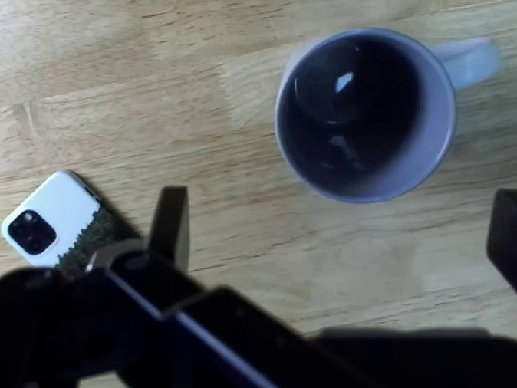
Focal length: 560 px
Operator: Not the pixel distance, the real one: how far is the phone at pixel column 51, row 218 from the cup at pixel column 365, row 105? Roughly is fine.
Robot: 24 cm
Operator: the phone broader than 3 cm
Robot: yes
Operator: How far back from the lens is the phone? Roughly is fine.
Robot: 41 cm
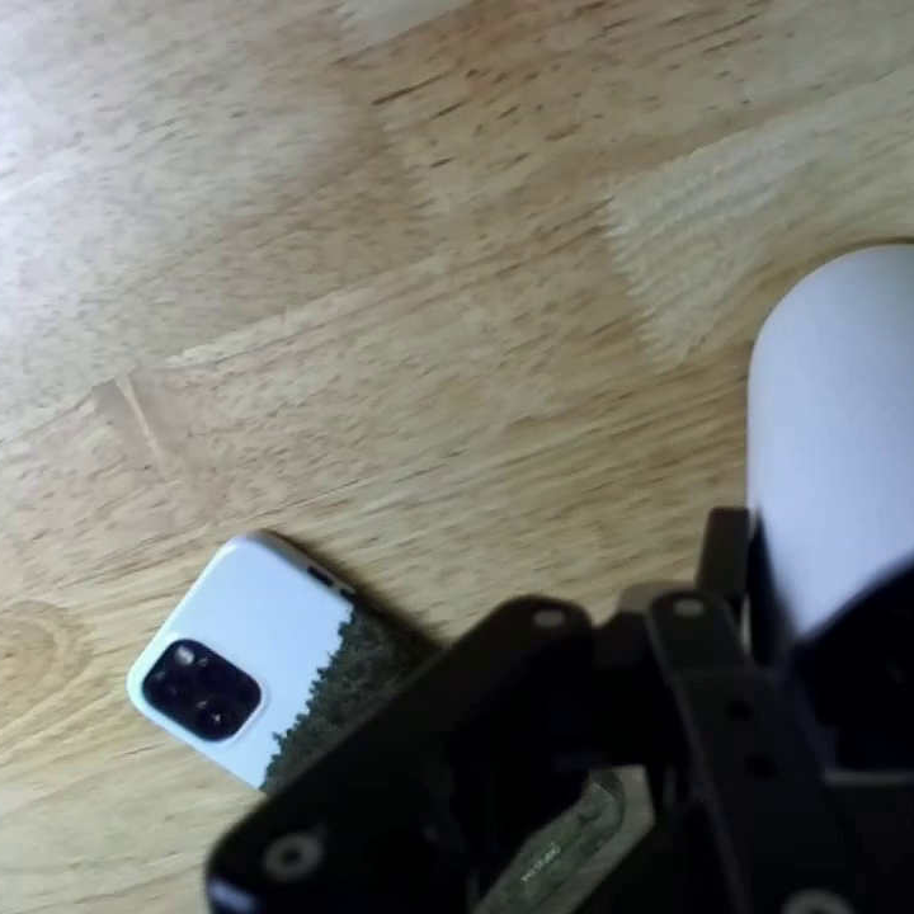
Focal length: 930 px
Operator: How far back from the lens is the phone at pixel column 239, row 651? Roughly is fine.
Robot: 28 cm
